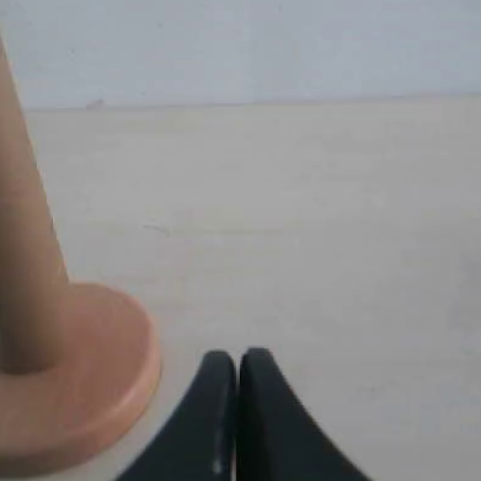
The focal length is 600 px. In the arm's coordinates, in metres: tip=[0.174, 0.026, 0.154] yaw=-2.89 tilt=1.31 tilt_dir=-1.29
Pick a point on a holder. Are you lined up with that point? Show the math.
Holder: pixel (47, 393)
Spot straight below the gripper: below the image
Offset right in the image ≈ -0.111 m
Offset up in the image ≈ 0.133 m
Image right, in the arm's axes = (cos(yaw), sin(yaw)) = (cos(-2.89), sin(-2.89)) = (-0.969, -0.249)
Image up, in the arm's axes = (-sin(yaw), cos(yaw)) = (0.249, -0.969)
Move = offset right × image right + offset up × image up = -0.111 × (-0.969, -0.249) + 0.133 × (0.249, -0.969) = (0.141, -0.101) m
Goal = tip + move = (0.174, 0.026) + (0.141, -0.101) = (0.315, -0.075) m
Length of the move = √(0.141² + (-0.101)²) = 0.173 m
Lined up (within 0.02 m)? 0.173 ≥ 0.02, so no
